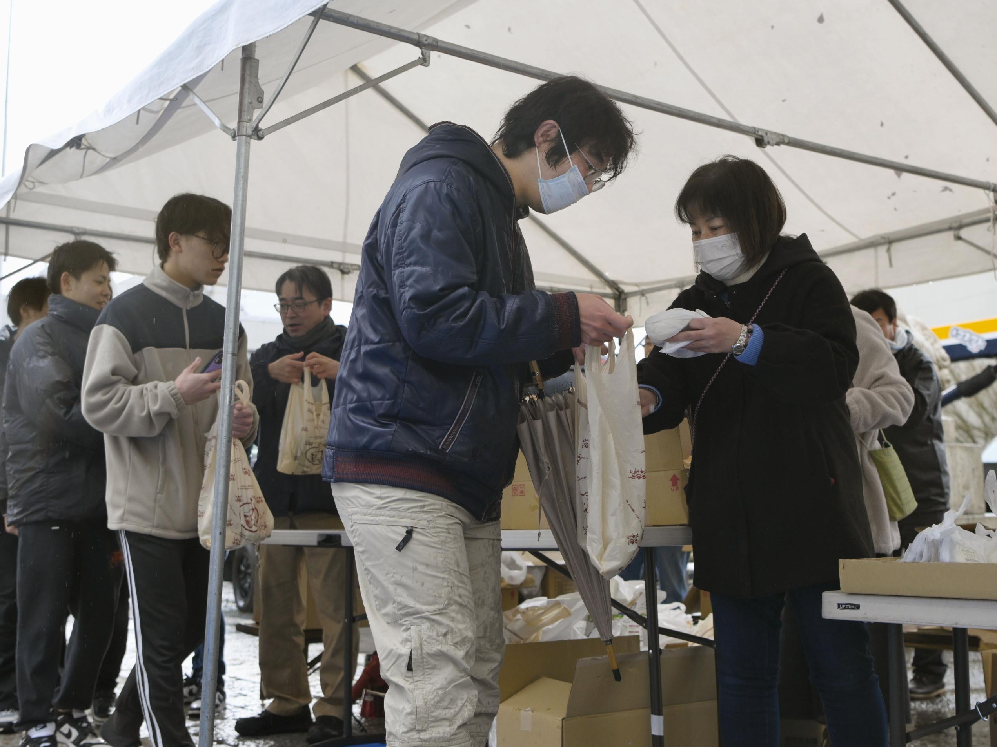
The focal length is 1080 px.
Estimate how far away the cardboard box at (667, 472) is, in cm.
296.5
